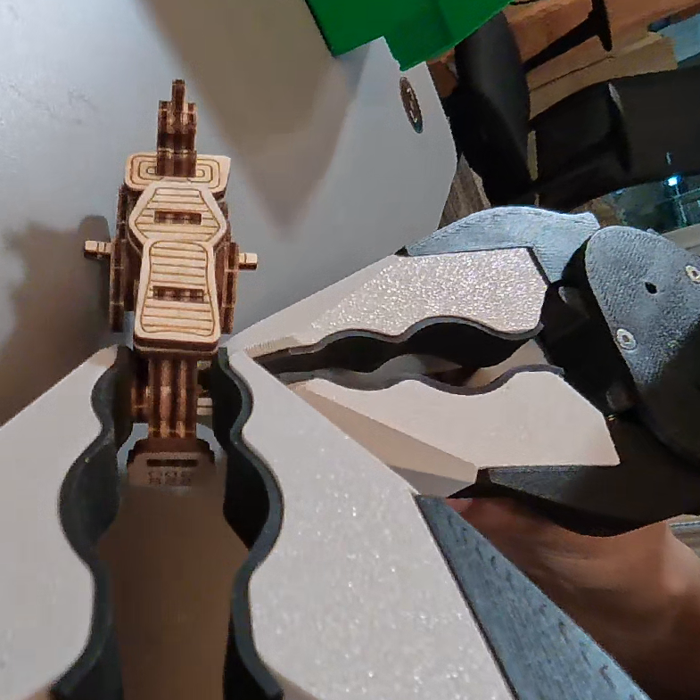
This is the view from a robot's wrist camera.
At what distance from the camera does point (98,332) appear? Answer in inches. That's 6.5 inches.
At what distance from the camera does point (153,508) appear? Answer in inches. That's 6.6 inches.
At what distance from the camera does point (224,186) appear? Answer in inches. That's 6.5 inches.
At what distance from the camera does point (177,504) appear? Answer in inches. That's 6.9 inches.
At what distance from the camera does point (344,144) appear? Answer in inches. That's 13.9 inches.
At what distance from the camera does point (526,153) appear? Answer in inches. That's 86.5 inches.
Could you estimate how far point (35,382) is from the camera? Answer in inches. Point (35,382) sits about 5.6 inches away.
